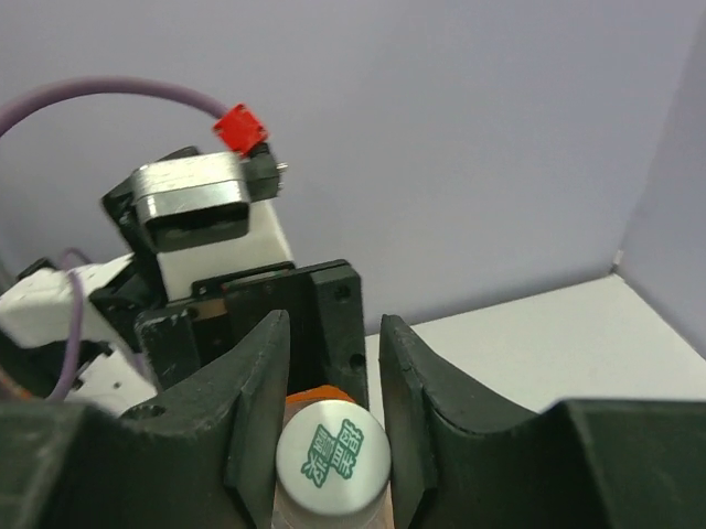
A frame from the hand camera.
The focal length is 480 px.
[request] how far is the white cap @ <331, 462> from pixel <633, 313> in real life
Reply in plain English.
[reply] About 932 mm apart.
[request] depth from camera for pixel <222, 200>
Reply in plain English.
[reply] I'd say 181 mm.
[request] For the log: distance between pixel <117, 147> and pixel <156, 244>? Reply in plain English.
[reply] The distance is about 449 mm.
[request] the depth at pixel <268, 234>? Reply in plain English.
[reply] It's about 221 mm away.
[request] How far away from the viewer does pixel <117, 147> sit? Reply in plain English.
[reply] Estimated at 571 mm.
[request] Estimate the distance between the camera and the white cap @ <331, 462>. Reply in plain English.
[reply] Roughly 120 mm from the viewpoint.
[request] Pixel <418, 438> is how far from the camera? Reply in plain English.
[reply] About 81 mm from the camera.
